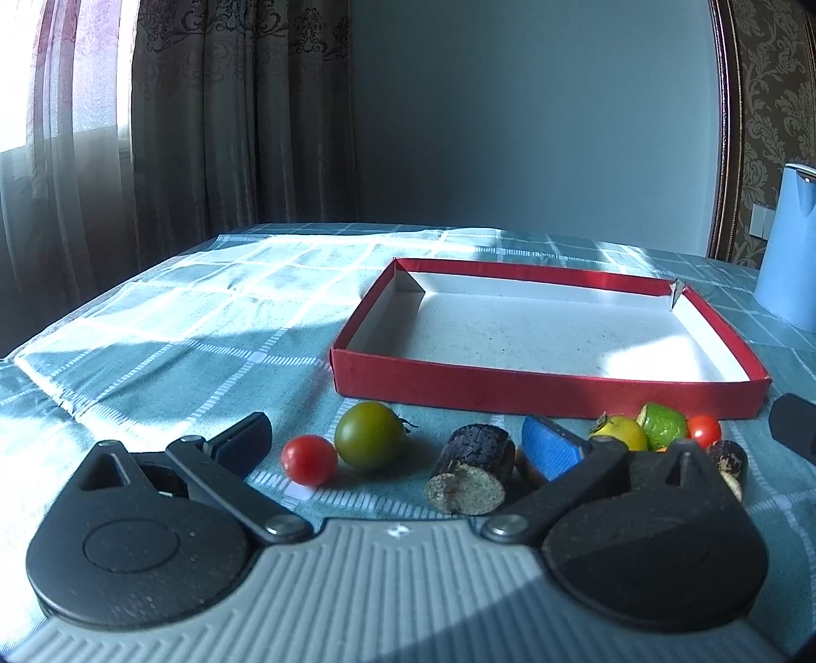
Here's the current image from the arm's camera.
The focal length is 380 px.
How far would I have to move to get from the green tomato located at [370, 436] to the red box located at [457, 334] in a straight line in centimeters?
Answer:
15.2 cm.
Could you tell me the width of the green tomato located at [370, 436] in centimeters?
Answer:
3.4 cm.
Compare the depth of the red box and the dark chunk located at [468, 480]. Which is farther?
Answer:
The red box.
